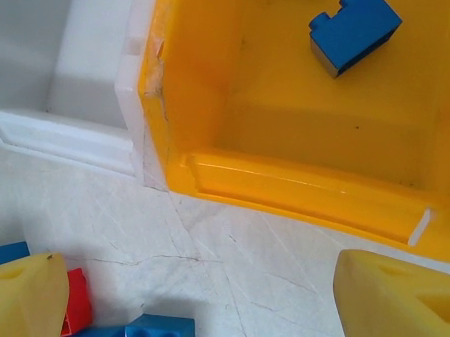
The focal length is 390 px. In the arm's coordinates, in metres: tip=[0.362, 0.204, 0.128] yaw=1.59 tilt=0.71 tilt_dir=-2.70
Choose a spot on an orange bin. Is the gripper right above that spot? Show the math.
Orange bin: at (196, 69)
Where the gripper would land: (274, 231)
Offset right in the image ≈ -0.021 m
Offset up in the image ≈ 0.069 m
Image right, in the arm's axes = (cos(yaw), sin(yaw)) = (cos(1.59), sin(1.59)) = (-0.019, 1.000)
Image up, in the arm's axes = (-sin(yaw), cos(yaw)) = (-1.000, -0.019)
Move = offset right × image right + offset up × image up = -0.021 × (-0.019, 1.000) + 0.069 × (-1.000, -0.019) = (-0.069, -0.022) m
New position = tip + move = (0.362, 0.204) + (-0.069, -0.022) = (0.293, 0.182) m
Length of the move = √((-0.069)² + (-0.022)²) = 0.072 m
Lined up (within 0.02 m)? 0.072 ≥ 0.02, so no
